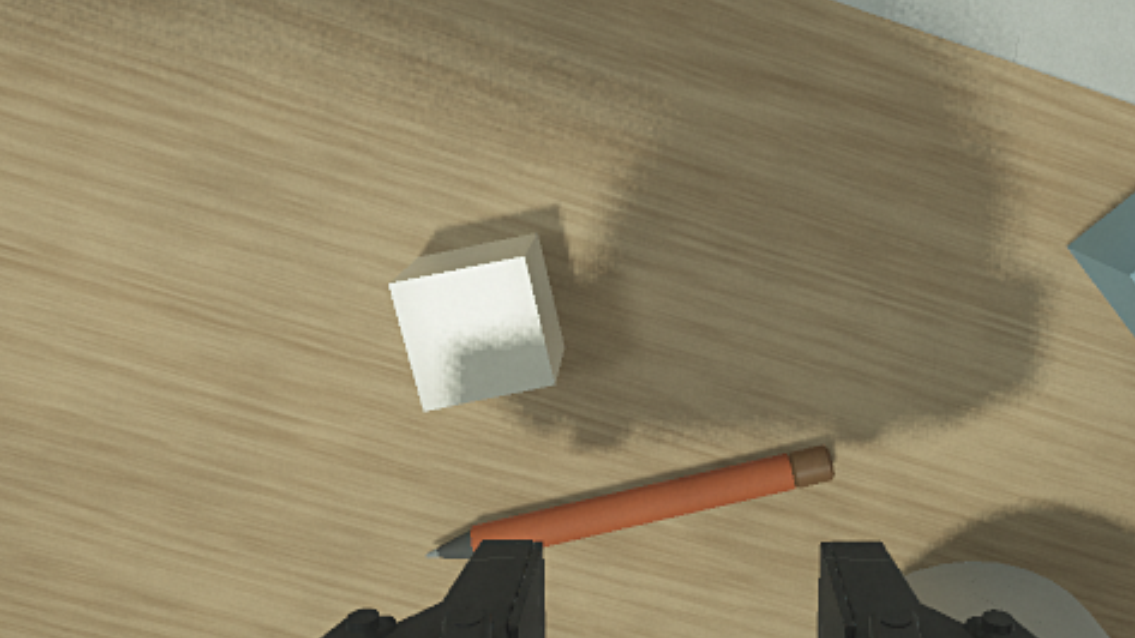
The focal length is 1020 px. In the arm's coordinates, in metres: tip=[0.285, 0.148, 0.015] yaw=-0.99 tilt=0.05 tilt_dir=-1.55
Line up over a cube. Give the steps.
Cube: pixel (478, 322)
Spot straight below the gripper: (671, 458)
Error right in the image ≈ -0.040 m
Error up in the image ≈ 0.042 m
Image right, in the arm's axes = (cos(yaw), sin(yaw)) = (cos(-0.99), sin(-0.99)) = (0.549, -0.836)
Image up, in the arm's axes = (-sin(yaw), cos(yaw)) = (0.836, 0.549)
Move = error right * image right + error up * image up = -0.040 * (0.549, -0.836) + 0.042 * (0.836, 0.549) = (0.013, 0.056) m
Goal = tip + move = (0.285, 0.148) + (0.013, 0.056) = (0.298, 0.204) m
Distance to move = sqrt(0.013^2 + 0.056^2) = 0.057 m
Lined up before the move (within 0.02 m)? 0.057 >= 0.02, so no
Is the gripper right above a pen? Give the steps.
Pen: pixel (651, 502)
Spot straight below the gripper: (671, 458)
Error right in the image ≈ -0.005 m
Error up in the image ≈ -0.008 m
Image right, in the arm's axes = (cos(yaw), sin(yaw)) = (cos(-0.99), sin(-0.99)) = (0.549, -0.836)
Image up, in the arm's axes = (-sin(yaw), cos(yaw)) = (0.836, 0.549)
Move = error right * image right + error up * image up = -0.005 * (0.549, -0.836) + (-0.008) * (0.836, 0.549) = (-0.009, 0.000) m
Goal = tip + move = (0.285, 0.148) + (-0.009, 0.000) = (0.276, 0.148) m
Distance to move = sqrt((-0.009)^2 + 0.000^2) = 0.009 m
Lined up (within 0.02 m)? 0.009 < 0.02, so yes
